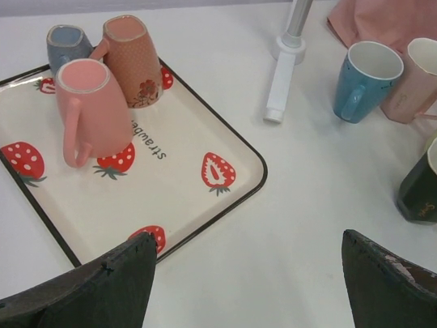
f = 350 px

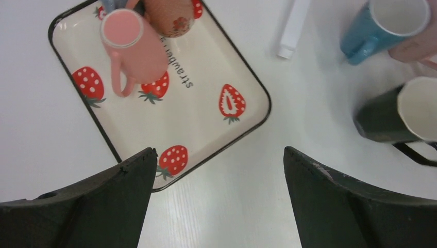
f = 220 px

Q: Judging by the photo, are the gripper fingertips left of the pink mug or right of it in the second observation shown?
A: Right.
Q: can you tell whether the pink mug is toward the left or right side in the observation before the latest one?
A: Left.
